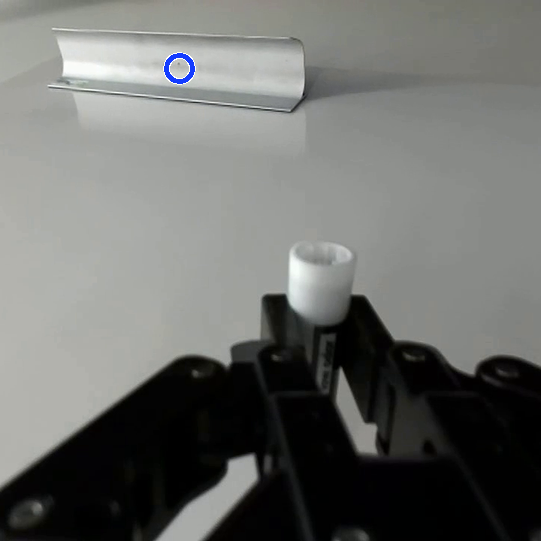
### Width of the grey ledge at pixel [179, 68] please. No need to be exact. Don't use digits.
Seven centimetres.

